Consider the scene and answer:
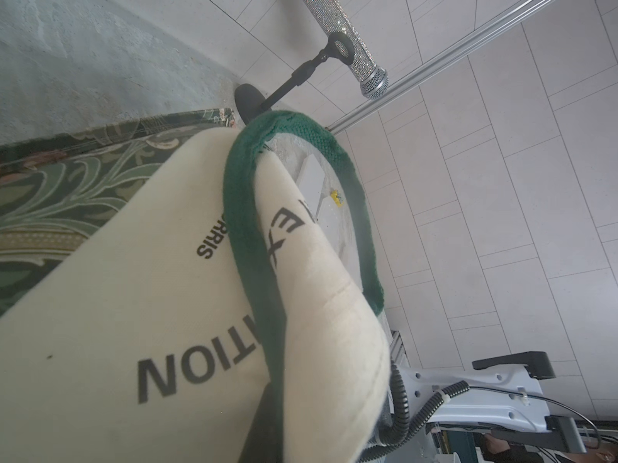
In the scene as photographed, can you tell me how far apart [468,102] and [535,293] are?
21.36 inches

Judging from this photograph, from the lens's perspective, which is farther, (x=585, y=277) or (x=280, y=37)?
(x=585, y=277)

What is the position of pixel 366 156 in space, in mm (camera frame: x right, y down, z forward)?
(201, -248, 955)

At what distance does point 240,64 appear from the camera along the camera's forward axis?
1.766ft

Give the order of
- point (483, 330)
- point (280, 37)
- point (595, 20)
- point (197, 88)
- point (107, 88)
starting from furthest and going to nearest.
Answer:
point (483, 330) > point (595, 20) > point (280, 37) > point (197, 88) > point (107, 88)

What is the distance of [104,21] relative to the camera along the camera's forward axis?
32.2cm

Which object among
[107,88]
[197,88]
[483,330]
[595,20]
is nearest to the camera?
[107,88]

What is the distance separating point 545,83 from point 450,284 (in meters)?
0.554

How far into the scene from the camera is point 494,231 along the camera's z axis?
806mm

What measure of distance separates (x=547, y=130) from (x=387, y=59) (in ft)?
1.460

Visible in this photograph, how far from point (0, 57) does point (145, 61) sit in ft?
0.534

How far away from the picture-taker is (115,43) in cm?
32.5

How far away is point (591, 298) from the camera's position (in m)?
0.723

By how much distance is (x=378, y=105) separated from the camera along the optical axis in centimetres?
88.6

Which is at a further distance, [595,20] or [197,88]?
[595,20]

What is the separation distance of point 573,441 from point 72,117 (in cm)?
60.6

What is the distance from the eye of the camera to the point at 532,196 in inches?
29.78

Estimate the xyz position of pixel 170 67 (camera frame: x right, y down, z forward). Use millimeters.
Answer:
(-214, -237, 393)

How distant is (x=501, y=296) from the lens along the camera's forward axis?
0.816 m

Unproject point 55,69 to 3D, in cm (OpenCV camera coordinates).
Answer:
(-26.2, -15.7, 25.5)

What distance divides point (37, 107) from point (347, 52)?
16.48 inches

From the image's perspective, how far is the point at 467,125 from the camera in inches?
31.58
